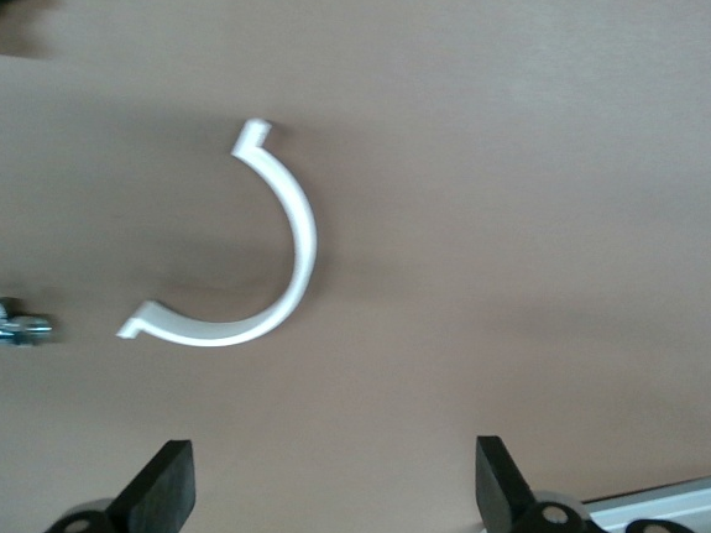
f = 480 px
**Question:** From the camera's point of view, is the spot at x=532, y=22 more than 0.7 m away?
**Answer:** Nope

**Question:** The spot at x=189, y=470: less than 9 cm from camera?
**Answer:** Nope

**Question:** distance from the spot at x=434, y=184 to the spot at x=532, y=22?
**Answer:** Approximately 11.9 cm

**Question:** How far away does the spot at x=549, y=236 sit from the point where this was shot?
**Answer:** Approximately 34.8 cm

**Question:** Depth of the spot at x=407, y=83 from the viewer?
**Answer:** Approximately 31.5 cm

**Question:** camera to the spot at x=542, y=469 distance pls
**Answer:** Approximately 42.4 cm

